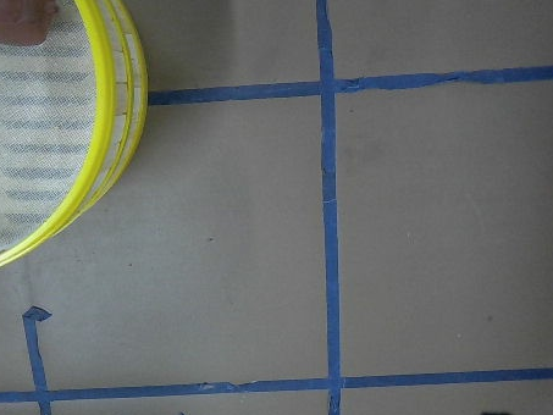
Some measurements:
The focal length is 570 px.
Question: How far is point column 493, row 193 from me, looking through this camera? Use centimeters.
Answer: Its depth is about 43.4 cm.

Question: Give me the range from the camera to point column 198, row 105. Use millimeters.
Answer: 417 mm, roughly.

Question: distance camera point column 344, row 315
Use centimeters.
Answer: 45.6 cm from the camera.

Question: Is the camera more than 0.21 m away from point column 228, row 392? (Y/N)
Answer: Y.

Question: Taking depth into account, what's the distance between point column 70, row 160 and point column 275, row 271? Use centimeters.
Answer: Roughly 18.3 cm.

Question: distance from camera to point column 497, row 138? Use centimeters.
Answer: Depth: 42.4 cm.

